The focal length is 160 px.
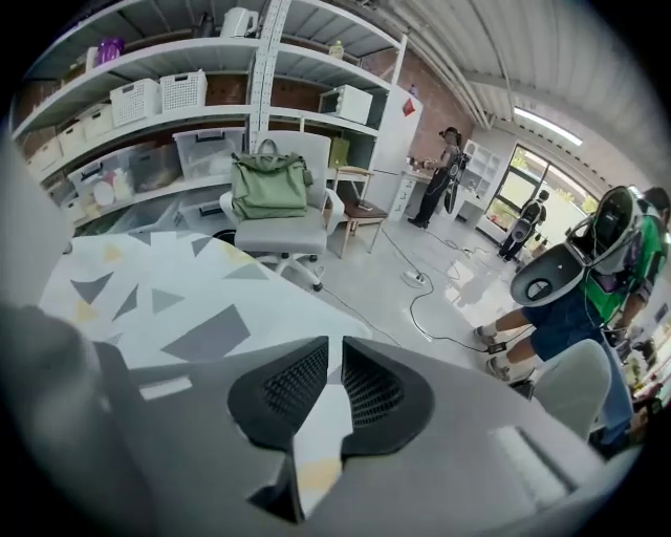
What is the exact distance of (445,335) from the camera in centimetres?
97.8

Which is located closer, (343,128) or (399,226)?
(343,128)

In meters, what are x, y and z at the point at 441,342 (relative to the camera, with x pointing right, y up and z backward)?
(0.763, -0.562, -0.932)

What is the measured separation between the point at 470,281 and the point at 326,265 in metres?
1.689

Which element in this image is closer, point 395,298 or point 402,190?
point 395,298

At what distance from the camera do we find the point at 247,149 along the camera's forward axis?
2.563ft

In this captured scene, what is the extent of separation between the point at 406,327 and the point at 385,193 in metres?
1.521

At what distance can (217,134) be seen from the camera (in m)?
0.613

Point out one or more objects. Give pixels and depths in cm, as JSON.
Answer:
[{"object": "white chair", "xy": [281, 237], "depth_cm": 73.1}]

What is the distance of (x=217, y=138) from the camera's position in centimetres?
62.1

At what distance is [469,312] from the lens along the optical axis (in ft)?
3.862

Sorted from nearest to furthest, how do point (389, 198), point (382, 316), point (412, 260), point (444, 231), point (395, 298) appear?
point (382, 316) < point (395, 298) < point (412, 260) < point (389, 198) < point (444, 231)

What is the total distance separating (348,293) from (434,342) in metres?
0.709

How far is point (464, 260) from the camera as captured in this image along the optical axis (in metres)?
1.861

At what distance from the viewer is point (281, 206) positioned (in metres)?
0.776

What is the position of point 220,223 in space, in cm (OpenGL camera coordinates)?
(-78.4, 27.3, -93.7)

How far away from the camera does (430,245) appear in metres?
1.912

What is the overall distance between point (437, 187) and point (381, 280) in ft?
5.561
